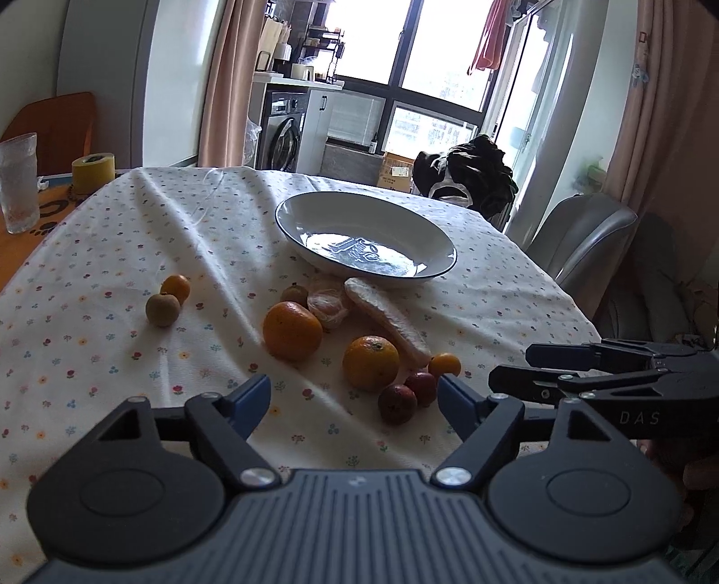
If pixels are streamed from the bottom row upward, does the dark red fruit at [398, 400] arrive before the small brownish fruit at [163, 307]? yes
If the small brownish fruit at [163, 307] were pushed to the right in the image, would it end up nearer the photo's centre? yes
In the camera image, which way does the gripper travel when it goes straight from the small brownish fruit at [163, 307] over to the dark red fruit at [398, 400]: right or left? right
